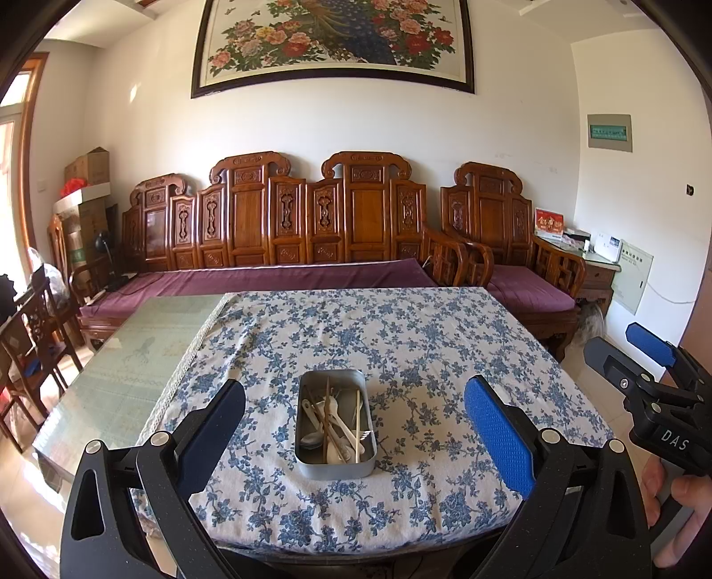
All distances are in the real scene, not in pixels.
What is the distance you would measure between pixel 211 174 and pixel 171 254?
0.58 m

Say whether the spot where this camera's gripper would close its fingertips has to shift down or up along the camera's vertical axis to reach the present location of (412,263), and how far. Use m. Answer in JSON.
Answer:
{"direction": "up", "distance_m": 0.259}

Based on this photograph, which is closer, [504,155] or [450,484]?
[450,484]

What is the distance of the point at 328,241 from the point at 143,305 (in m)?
1.05

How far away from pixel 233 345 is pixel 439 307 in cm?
63.9

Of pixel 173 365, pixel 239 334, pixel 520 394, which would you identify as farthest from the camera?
pixel 239 334

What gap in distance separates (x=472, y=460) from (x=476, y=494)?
0.226ft

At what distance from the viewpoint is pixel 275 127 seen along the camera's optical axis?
1.35m

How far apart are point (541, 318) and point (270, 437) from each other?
4.202 ft

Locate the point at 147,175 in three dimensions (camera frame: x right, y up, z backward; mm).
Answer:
(-1462, 895, -1351)

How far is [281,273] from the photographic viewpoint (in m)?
1.43

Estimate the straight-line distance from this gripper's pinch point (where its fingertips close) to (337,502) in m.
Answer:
0.33

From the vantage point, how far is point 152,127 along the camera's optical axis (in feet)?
3.93

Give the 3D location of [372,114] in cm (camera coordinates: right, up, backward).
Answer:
(9.9, 112.1, -135.0)

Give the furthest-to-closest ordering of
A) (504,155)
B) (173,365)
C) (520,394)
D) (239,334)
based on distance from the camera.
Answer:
(504,155)
(239,334)
(173,365)
(520,394)

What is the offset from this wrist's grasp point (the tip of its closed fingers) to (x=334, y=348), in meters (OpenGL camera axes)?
(-0.051, -0.077, -0.541)

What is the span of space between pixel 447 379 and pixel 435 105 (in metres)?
1.61

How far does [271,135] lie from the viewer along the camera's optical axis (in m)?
1.36

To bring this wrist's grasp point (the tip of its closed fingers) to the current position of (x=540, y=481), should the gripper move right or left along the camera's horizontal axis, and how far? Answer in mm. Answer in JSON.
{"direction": "right", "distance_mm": 50}

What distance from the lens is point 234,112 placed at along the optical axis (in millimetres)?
1265

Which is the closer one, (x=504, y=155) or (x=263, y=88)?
(x=263, y=88)

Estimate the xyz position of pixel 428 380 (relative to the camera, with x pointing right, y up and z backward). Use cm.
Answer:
(16.0, -16.9, -57.1)

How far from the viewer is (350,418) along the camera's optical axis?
47.6 centimetres

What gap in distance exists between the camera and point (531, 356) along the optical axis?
62.2 centimetres

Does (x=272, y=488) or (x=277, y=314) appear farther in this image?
(x=277, y=314)

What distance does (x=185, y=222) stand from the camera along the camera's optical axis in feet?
4.80

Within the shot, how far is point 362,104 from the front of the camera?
4.333 ft
